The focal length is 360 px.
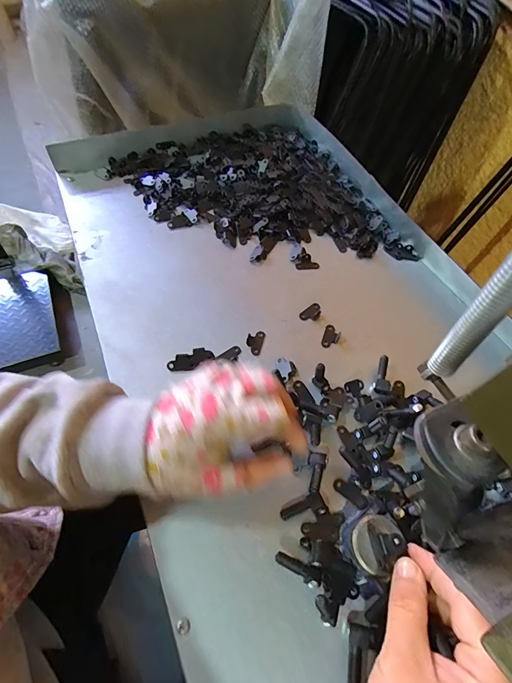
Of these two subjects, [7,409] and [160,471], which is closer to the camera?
[160,471]

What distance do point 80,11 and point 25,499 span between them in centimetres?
100.0

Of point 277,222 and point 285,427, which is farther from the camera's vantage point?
point 277,222

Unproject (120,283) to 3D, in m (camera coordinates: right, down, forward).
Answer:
(-0.159, -0.068, 0.421)

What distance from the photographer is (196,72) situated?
99.0 cm

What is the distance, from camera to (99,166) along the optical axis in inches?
21.55

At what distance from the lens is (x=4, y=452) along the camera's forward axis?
24.6cm

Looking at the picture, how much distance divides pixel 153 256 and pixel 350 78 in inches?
31.04

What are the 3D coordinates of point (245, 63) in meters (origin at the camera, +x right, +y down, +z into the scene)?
(-0.031, -0.818, 1.061)

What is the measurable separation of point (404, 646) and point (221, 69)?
125.3 cm

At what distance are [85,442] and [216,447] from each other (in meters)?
0.091

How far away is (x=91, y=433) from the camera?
0.799 feet

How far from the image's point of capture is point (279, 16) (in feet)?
3.083

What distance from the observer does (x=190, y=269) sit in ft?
1.402

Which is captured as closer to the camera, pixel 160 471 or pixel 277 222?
pixel 160 471

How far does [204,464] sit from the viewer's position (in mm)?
228

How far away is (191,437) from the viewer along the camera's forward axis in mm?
220

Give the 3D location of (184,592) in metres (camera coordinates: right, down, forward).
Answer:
(-0.051, 0.179, 0.258)

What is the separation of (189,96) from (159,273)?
901mm

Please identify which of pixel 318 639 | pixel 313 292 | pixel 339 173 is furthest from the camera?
pixel 339 173

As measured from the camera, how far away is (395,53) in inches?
30.97

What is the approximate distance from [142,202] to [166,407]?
1.196 ft

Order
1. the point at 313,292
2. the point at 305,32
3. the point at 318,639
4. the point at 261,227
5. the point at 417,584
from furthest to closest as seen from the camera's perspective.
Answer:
the point at 305,32, the point at 261,227, the point at 313,292, the point at 318,639, the point at 417,584
